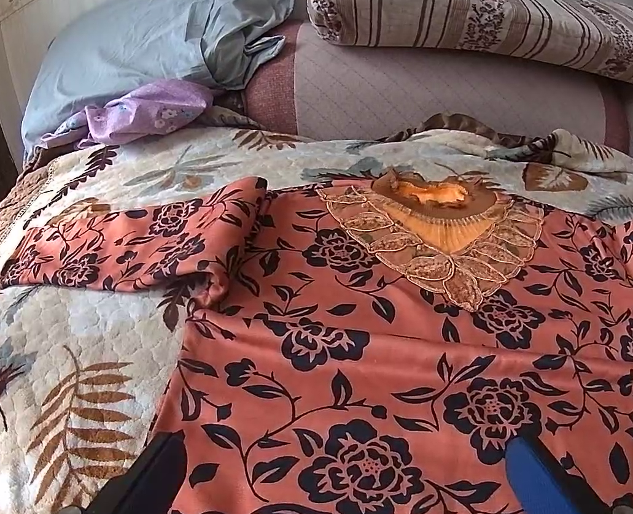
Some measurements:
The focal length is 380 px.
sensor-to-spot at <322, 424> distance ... 22.9 cm
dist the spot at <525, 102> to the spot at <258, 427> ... 68.4 cm
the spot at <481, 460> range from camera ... 19.9 cm
